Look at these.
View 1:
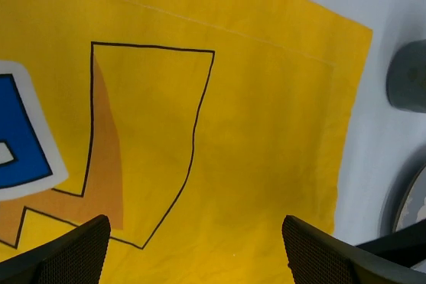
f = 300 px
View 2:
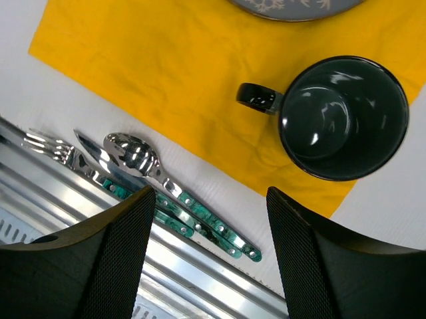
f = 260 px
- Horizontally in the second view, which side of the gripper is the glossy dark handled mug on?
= right
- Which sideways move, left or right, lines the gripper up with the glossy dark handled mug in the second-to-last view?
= right
